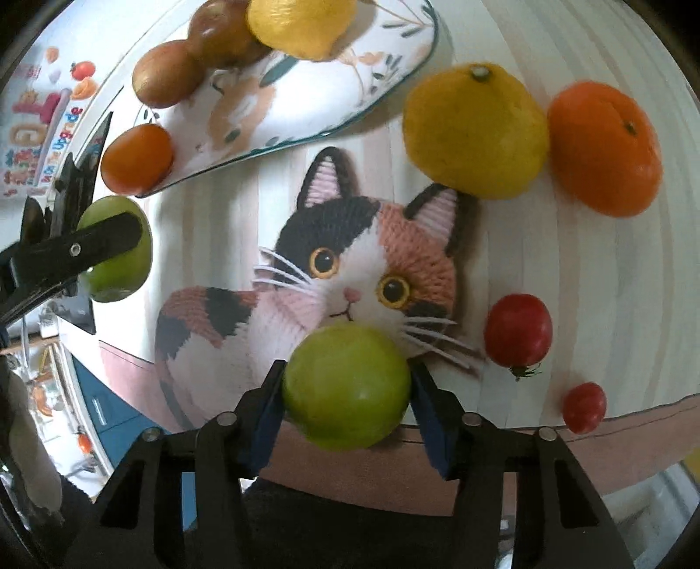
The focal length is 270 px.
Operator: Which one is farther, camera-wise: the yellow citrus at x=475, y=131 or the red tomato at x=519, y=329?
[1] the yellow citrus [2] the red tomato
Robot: 2
